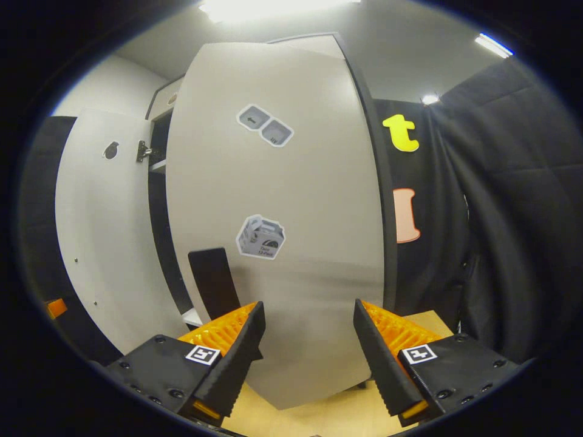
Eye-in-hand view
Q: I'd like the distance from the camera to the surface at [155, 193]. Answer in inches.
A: 15.3 inches.
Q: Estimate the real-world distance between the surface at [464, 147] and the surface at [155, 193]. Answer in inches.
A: 47.5 inches.
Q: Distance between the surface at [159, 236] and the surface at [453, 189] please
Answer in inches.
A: 47.3 inches.
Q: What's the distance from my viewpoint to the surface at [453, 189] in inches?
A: 27.9 inches.
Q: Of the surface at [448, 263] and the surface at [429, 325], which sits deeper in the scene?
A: The surface at [448, 263].
